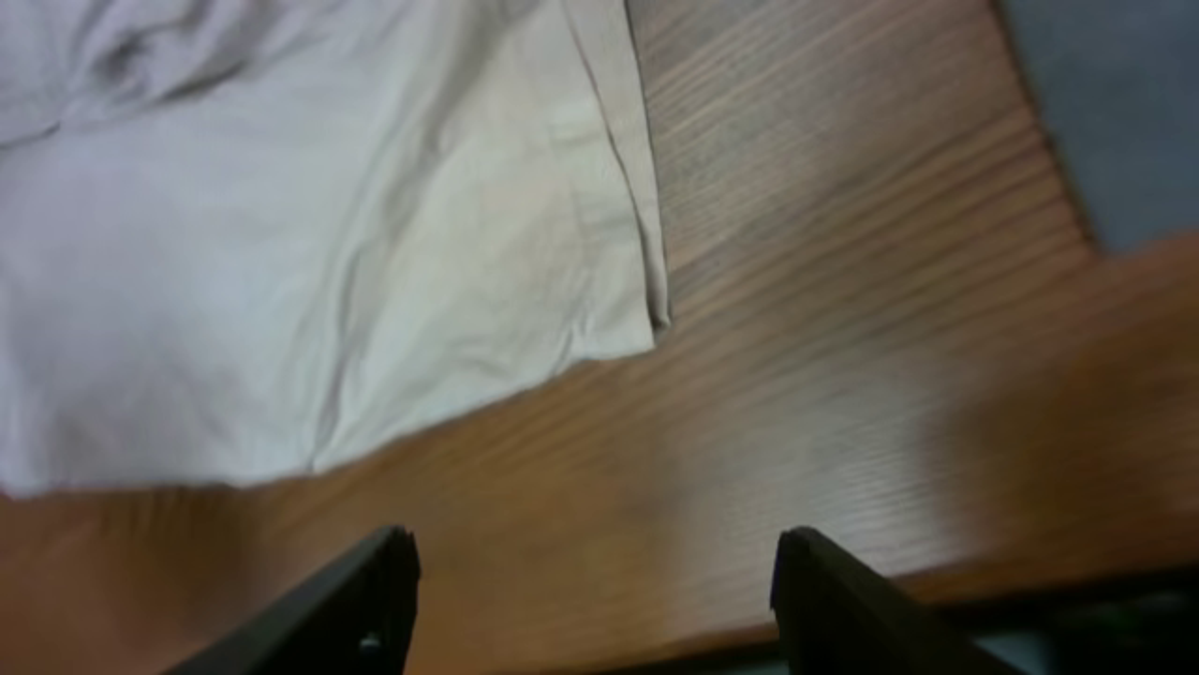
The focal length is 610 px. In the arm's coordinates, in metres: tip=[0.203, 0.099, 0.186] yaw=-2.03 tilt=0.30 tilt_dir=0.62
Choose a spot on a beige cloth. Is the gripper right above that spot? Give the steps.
Beige cloth: pixel (330, 240)
Going straight down, the gripper lands at: (710, 293)
Error right in the picture ~ -0.204 m
Error up in the picture ~ 0.016 m
Picture right, in the arm's axes = (cos(yaw), sin(yaw)) = (cos(-2.03), sin(-2.03)) = (-0.443, -0.896)
Picture up, in the arm's axes = (-sin(yaw), cos(yaw)) = (0.896, -0.443)
Move = error right * picture right + error up * picture up = -0.204 * (-0.443, -0.896) + 0.016 * (0.896, -0.443) = (0.105, 0.176) m
Goal = tip + move = (0.203, 0.099) + (0.105, 0.176) = (0.308, 0.275) m
Distance to move = sqrt(0.105**2 + 0.176**2) = 0.205 m
Lined up (within 0.02 m)? 0.205 >= 0.02, so no
